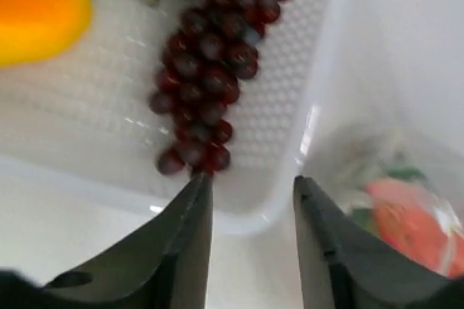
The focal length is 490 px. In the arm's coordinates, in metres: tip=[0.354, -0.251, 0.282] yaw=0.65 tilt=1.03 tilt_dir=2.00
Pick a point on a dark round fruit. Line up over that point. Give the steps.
Dark round fruit: at (169, 164)
Where the gripper would land: (161, 185)
Error right in the image: about 0.008 m
Error up in the image: about 0.015 m
Image right, in the arm's axes = (cos(yaw), sin(yaw)) = (cos(0.65), sin(0.65)) = (0.796, 0.605)
Image up, in the arm's axes = (-sin(yaw), cos(yaw)) = (-0.605, 0.796)
Move = error right * image right + error up * image up = 0.008 * (0.796, 0.605) + 0.015 * (-0.605, 0.796) = (-0.003, 0.017) m
Goal = tip + move = (0.354, -0.251) + (-0.003, 0.017) = (0.351, -0.234) m
Distance to move = sqrt((-0.003)^2 + 0.017^2) = 0.017 m
Lined up already (within 0.02 m)? 0.017 < 0.02, so yes
